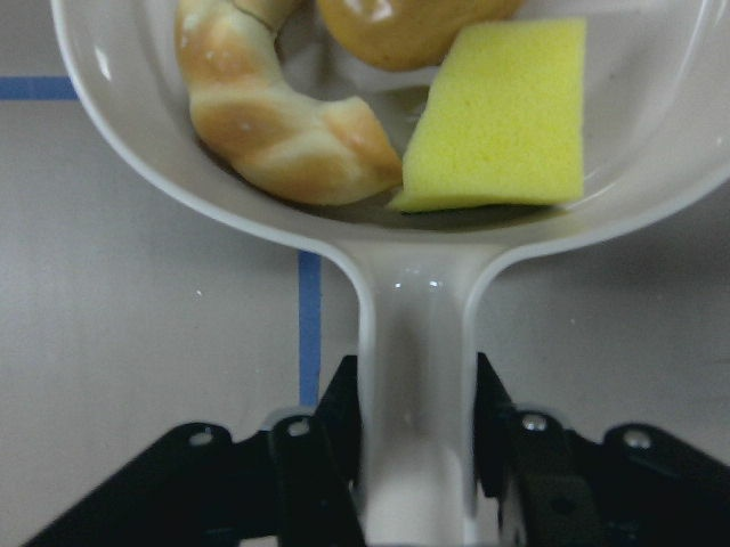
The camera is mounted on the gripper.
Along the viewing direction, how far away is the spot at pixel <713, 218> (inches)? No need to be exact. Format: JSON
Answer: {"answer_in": 8}
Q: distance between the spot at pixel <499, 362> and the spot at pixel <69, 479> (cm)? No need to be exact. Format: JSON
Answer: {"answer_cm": 21}
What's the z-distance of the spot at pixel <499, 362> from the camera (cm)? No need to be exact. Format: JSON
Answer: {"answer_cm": 23}
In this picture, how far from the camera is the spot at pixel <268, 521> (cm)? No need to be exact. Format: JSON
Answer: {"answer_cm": 11}
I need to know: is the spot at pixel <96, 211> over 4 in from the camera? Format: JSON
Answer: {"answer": true}
